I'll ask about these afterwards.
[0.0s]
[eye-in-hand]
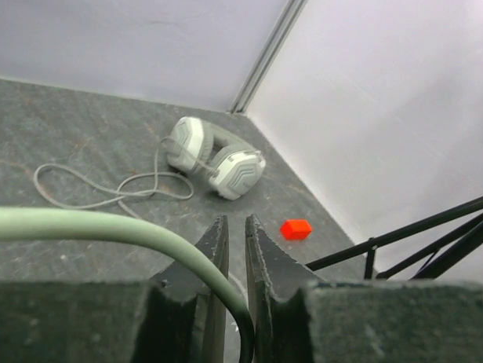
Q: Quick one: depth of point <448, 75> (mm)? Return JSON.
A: {"value_mm": 605}
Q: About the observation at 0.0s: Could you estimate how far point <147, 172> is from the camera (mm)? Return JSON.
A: {"value_mm": 559}
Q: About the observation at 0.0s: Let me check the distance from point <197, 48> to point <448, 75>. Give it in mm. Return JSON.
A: {"value_mm": 531}
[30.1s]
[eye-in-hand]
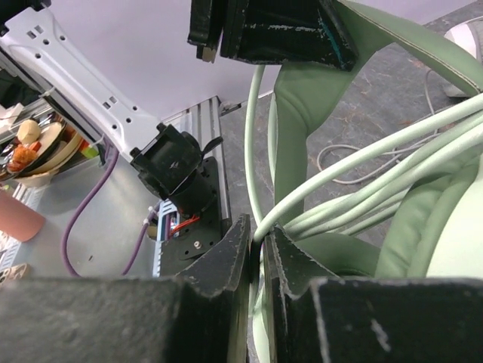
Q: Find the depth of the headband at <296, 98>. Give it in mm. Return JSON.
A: {"value_mm": 212}
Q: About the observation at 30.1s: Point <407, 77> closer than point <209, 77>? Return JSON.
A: {"value": true}
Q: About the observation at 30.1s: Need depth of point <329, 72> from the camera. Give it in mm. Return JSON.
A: {"value_mm": 208}
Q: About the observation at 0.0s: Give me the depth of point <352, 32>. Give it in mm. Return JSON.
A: {"value_mm": 742}
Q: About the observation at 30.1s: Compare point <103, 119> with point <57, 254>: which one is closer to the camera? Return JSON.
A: {"value": "point <103, 119>"}
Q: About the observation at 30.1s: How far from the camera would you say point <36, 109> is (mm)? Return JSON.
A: {"value_mm": 1206}
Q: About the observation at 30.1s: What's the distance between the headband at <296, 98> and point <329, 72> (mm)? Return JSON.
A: {"value_mm": 27}
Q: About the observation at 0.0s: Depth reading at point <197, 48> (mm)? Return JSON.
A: {"value_mm": 800}
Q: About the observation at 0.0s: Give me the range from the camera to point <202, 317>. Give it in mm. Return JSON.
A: {"value_mm": 61}
